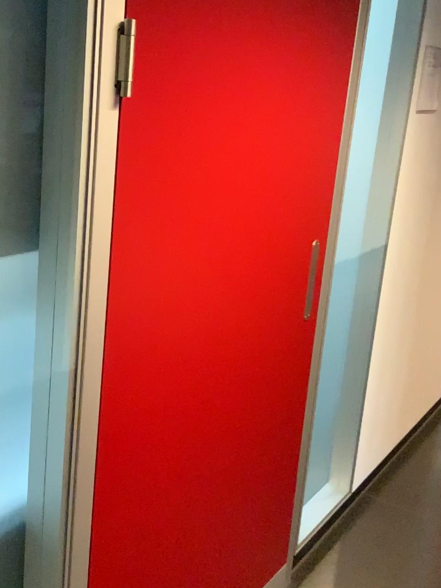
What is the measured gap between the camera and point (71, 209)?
1180 mm

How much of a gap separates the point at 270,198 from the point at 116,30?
2.23 feet

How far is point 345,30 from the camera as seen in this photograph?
1845 millimetres

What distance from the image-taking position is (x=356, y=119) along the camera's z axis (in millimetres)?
2257

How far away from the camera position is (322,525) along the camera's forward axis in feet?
8.83

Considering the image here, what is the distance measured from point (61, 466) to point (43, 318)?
0.88 ft

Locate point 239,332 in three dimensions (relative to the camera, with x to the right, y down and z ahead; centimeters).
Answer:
(5, 9, 175)

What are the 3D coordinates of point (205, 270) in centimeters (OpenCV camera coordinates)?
(-3, -5, 155)

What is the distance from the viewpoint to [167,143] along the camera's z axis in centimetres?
132

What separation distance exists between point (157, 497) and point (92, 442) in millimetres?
331

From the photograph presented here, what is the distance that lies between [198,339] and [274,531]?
90 cm

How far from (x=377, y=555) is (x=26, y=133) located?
200 centimetres

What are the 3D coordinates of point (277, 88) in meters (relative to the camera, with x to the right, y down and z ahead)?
(0.13, -0.46, 1.62)

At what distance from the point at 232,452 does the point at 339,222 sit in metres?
0.78

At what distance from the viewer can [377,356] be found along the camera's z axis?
8.83 feet

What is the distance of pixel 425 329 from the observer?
325cm

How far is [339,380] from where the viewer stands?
8.63 ft

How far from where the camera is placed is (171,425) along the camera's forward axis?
5.20 ft
